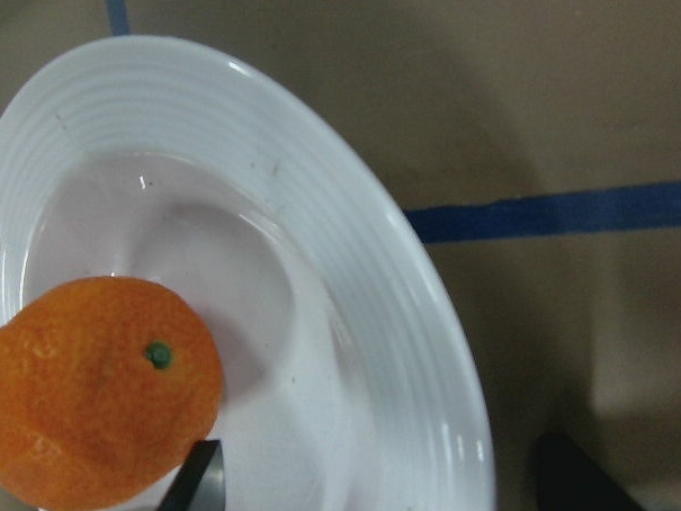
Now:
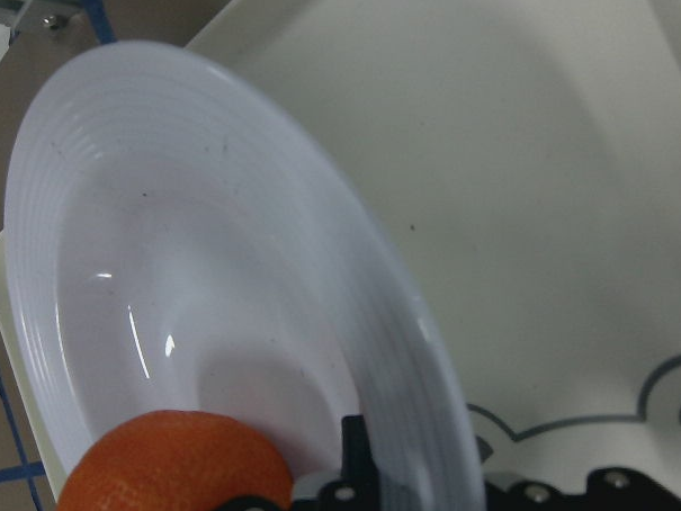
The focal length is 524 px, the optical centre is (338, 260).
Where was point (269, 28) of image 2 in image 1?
out of view
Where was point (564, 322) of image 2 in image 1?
out of view
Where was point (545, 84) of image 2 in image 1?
out of view
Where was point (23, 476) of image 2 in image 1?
out of view
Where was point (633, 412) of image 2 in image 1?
out of view
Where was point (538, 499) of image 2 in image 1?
on the gripper
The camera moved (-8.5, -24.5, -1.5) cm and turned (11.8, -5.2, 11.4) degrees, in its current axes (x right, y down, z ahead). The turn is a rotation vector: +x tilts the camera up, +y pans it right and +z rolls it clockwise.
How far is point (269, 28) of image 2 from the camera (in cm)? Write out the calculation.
In image 1: out of view, so can't triangulate
Depth by eye ≈ 18.3 cm
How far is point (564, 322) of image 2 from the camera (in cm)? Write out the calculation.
In image 1: out of view, so can't triangulate
Depth by eye ≈ 14.5 cm
